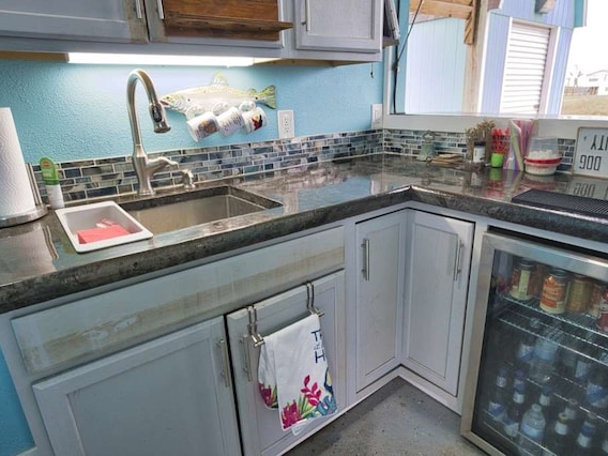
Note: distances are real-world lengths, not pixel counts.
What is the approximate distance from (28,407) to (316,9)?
4.60ft

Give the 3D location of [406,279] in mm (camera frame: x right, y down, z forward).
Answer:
(405, 205, 1479)

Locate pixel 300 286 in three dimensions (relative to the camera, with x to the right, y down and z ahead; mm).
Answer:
(-11, 177, 1148)

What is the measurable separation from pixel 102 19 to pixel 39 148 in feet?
1.61

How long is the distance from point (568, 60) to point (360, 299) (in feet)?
17.8

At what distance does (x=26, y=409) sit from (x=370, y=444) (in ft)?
3.65

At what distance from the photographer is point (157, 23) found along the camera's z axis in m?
1.04

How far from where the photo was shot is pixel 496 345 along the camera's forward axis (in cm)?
127

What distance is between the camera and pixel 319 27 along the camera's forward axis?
1356 mm

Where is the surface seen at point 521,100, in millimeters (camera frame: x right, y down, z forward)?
(2729, -1601, 4642)

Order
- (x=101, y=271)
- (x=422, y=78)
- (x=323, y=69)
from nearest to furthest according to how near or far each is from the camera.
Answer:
(x=101, y=271), (x=323, y=69), (x=422, y=78)

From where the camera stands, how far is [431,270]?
137 centimetres

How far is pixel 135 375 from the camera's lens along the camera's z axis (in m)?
0.91

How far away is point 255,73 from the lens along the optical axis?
5.18ft

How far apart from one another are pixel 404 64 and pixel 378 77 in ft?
0.50

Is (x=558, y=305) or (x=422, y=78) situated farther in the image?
(x=422, y=78)

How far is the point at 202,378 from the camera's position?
1.02 m

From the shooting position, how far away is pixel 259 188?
1.40 metres

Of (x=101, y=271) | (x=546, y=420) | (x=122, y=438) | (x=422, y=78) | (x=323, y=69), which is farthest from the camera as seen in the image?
(x=422, y=78)

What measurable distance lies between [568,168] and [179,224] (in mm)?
1511

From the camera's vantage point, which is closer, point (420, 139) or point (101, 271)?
point (101, 271)

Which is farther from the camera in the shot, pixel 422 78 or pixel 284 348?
pixel 422 78

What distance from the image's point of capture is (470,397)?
4.31ft
